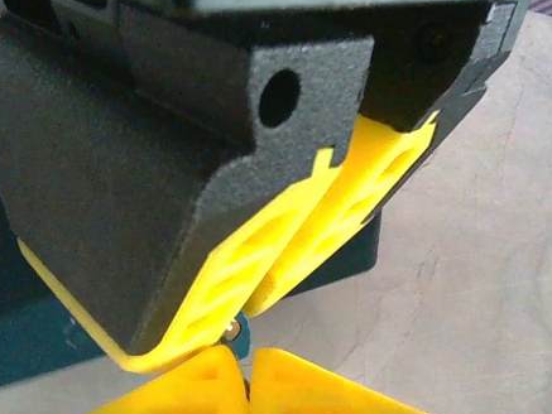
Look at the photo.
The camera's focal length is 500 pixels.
Find the depth of the spot at (551, 112).
A) 33.9 cm
B) 70.4 cm
Answer: A
Is it the spot at (278, 303) or the spot at (547, 99) that's farther from the camera?
A) the spot at (547, 99)
B) the spot at (278, 303)
Answer: A
Tell me the distance from the camera to the spot at (118, 13).
A) 5.4 cm
B) 3.4 cm
Answer: A
Let me know the depth of the spot at (354, 409).
A) 7.1 cm
B) 1.4 cm
C) 4.2 cm
D) 2.4 cm
Answer: A
